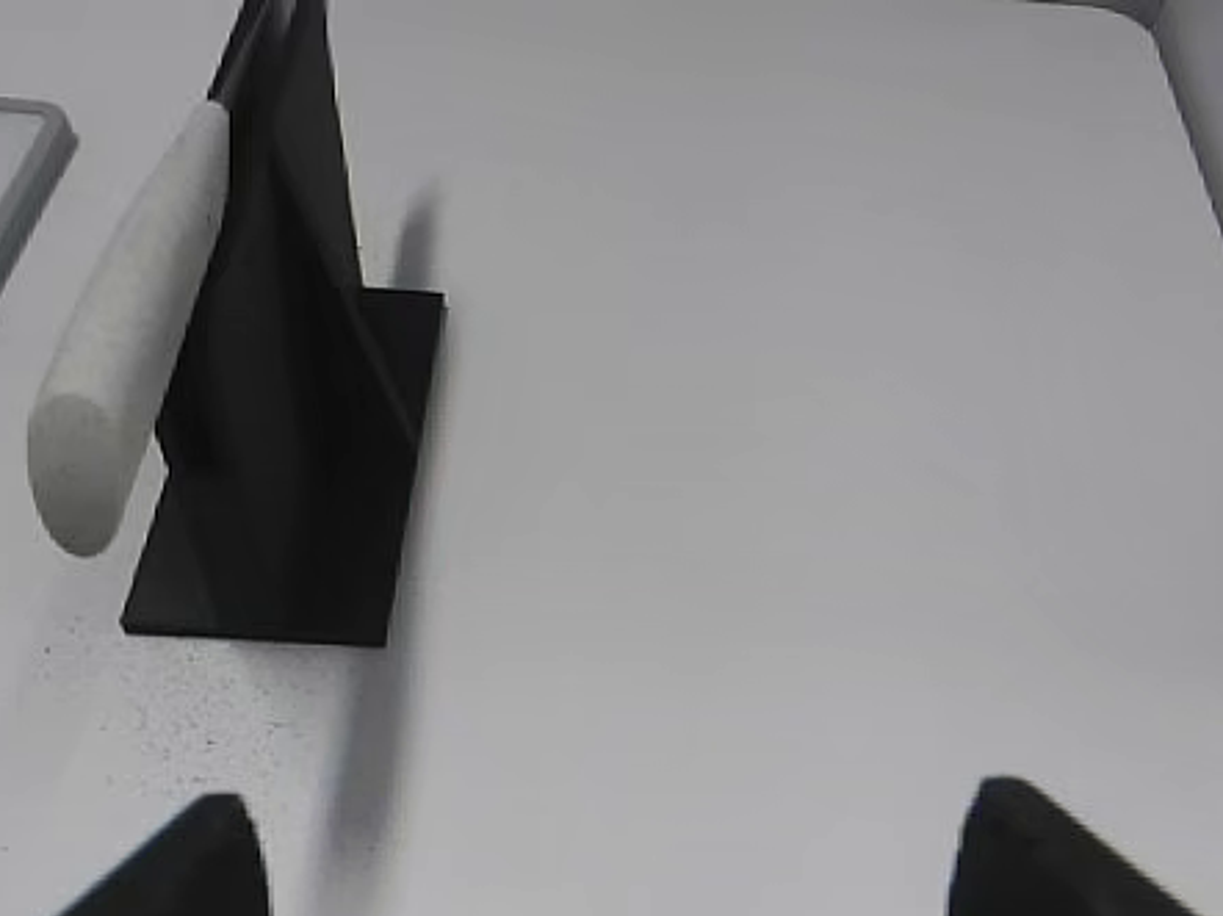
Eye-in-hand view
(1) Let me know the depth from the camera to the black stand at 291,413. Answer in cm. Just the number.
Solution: 39
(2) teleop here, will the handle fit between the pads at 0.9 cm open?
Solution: No
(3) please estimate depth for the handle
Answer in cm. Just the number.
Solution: 27
